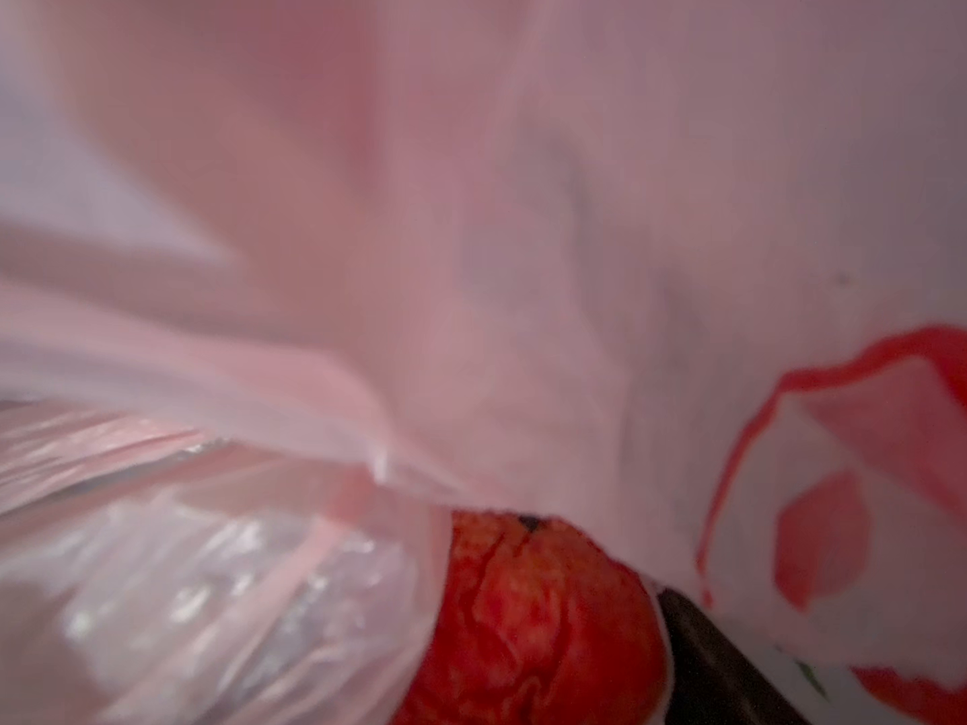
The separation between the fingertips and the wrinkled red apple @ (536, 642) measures 2.1 cm.
